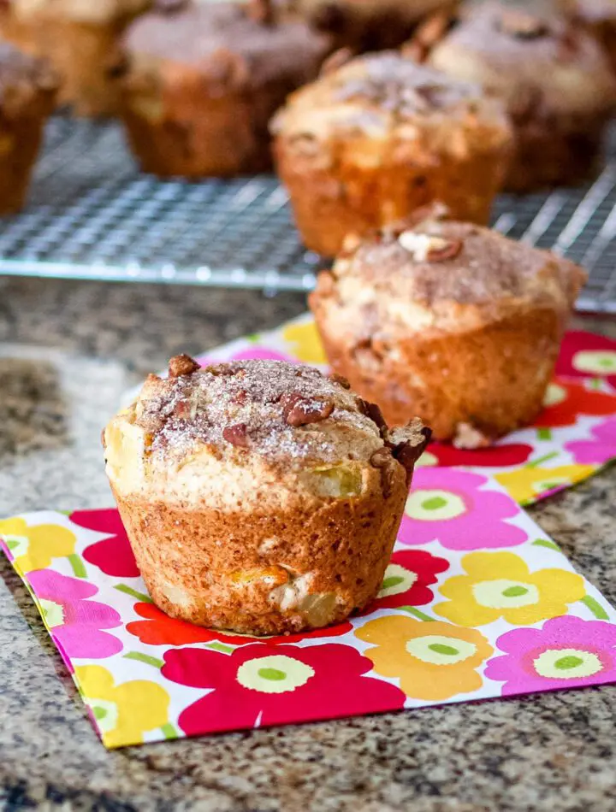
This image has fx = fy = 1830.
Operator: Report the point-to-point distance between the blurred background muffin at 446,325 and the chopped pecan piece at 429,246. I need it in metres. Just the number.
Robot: 0.02
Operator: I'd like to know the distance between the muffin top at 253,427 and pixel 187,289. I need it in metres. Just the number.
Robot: 0.25
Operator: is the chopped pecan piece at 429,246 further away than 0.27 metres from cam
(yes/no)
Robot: Yes.
